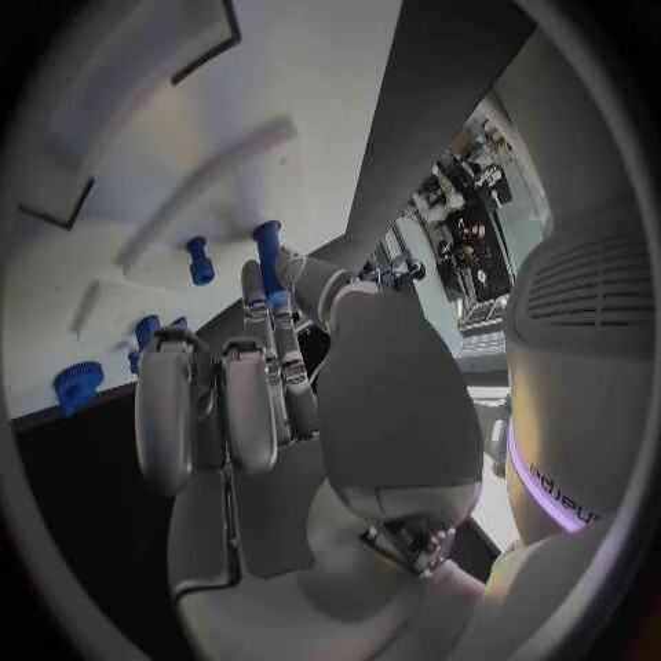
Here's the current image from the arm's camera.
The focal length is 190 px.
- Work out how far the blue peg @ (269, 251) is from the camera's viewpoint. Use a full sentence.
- From the lens, the blue peg @ (269, 251) is about 0.119 metres away.
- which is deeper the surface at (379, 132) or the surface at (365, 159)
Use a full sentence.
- Seen from the camera, of the surface at (379, 132) and the surface at (365, 159) the further one is the surface at (365, 159).
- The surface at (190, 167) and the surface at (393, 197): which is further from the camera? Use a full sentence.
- Looking at the surface at (190, 167) and the surface at (393, 197), the one further back is the surface at (393, 197).
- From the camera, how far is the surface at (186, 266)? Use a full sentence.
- The picture puts the surface at (186, 266) at a depth of 0.101 metres.
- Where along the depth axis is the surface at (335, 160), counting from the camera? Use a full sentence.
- From the lens, the surface at (335, 160) is about 0.104 metres away.
